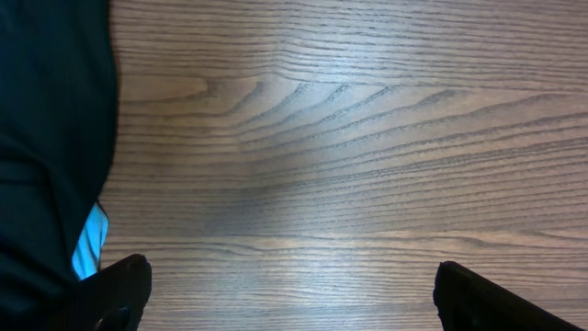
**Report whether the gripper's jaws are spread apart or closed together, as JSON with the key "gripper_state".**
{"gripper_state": "spread apart"}

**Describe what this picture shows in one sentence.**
A mostly bare brown wood-grain surface is seen from above, with dark fabric and a bit of bright blue material along the left side and black gripper tips at the bottom corners.

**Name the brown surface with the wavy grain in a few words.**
a wooden tabletop or board

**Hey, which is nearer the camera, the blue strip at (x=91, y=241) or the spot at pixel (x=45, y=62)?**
Closer: the spot at pixel (x=45, y=62)

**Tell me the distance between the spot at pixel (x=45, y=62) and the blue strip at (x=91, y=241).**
approx 128 mm

